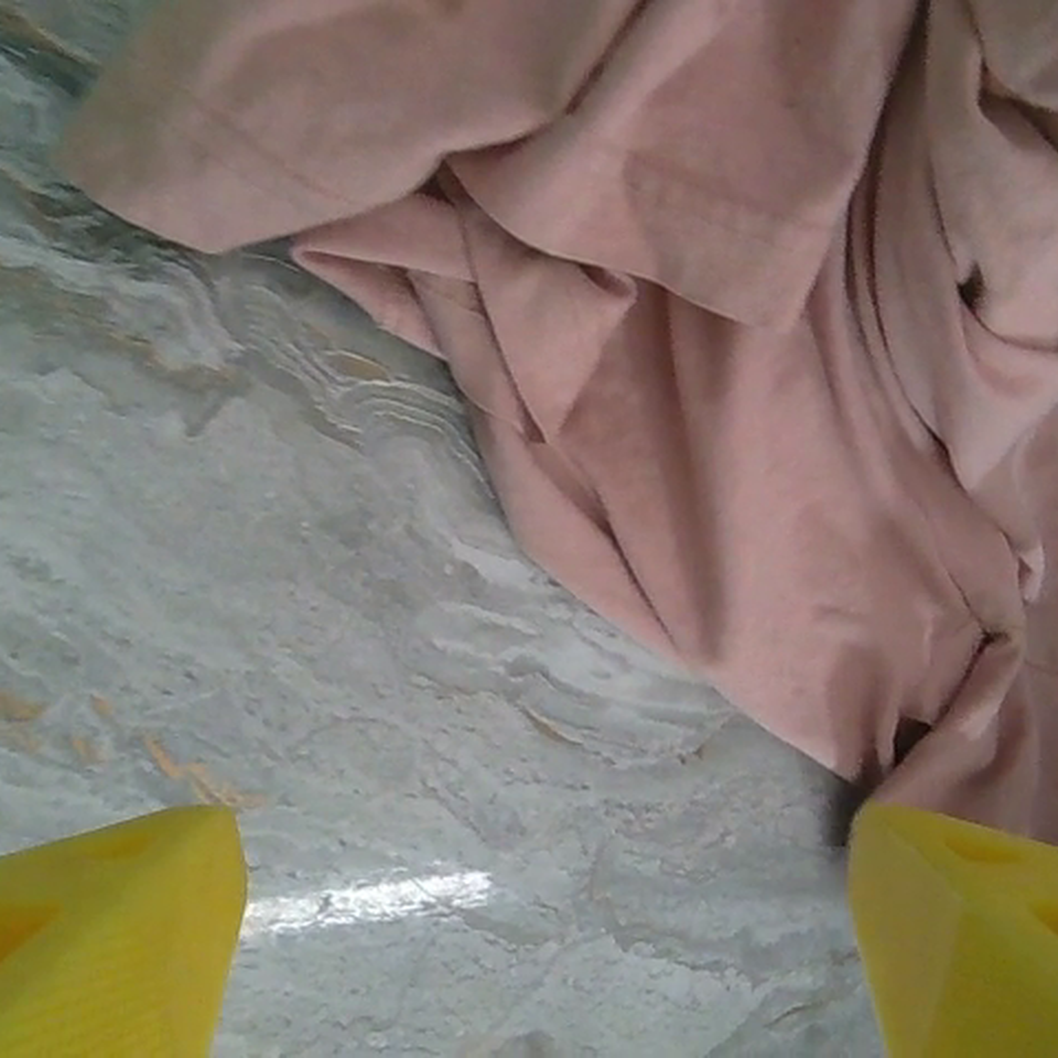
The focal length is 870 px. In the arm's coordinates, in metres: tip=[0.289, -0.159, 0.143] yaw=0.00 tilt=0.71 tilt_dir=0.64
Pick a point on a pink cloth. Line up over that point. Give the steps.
Pink cloth: at (746, 265)
Going straight down, the gripper lands at: (231, 661)
Error right in the image: about 0.100 m
Error up in the image: about 0.091 m
Image right, in the arm's axes = (cos(yaw), sin(yaw)) = (cos(0.00), sin(0.00)) = (1.000, 0.000)
Image up, in the arm's axes = (-sin(yaw), cos(yaw)) = (0.000, 1.000)
Move = error right * image right + error up * image up = 0.100 * (1.000, 0.000) + 0.091 * (0.000, 1.000) = (0.100, 0.091) m
Target = tip + move = (0.289, -0.159) + (0.100, 0.091) = (0.389, -0.068) m
Distance to move = sqrt(0.100^2 + 0.091^2) = 0.135 m
Already lined up (within 0.02 m)? 0.135 >= 0.02, so no
